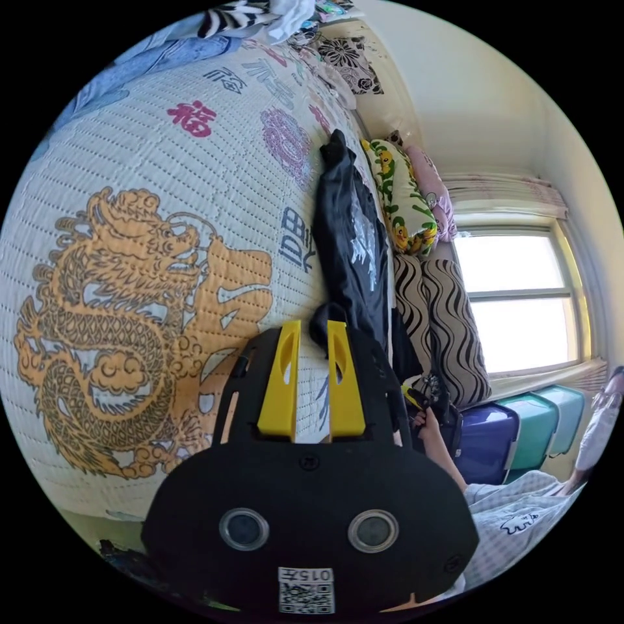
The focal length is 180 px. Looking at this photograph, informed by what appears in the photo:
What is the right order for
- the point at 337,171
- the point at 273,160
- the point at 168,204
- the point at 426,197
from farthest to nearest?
the point at 426,197
the point at 337,171
the point at 273,160
the point at 168,204

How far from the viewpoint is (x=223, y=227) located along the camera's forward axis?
0.395 feet

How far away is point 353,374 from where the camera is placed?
0.082m

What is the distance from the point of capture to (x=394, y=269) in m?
1.178

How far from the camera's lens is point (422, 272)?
1.152m

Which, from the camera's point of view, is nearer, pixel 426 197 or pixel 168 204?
pixel 168 204

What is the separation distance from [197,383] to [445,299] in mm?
1344

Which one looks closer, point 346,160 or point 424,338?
point 346,160

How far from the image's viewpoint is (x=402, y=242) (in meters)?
1.131

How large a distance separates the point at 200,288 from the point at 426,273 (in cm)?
138.1

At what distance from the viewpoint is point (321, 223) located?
0.220 meters

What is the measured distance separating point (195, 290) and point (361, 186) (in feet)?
1.906

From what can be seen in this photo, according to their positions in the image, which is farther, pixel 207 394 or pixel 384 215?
pixel 384 215

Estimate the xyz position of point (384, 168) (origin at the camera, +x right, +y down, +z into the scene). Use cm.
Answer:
(47.1, -101.9, 93.4)

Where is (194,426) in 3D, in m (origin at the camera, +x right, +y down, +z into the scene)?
(-0.075, 0.067, 0.088)

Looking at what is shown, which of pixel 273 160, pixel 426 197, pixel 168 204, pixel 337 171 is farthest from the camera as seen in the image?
pixel 426 197

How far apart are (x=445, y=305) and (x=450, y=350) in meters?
0.300

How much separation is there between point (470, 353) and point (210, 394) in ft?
4.306

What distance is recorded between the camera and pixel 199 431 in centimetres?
9.0

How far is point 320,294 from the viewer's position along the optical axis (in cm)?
23.1

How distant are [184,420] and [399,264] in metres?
1.357

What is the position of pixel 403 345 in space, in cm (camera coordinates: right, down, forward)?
(45.8, 13.6, 87.2)

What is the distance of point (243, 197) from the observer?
135mm
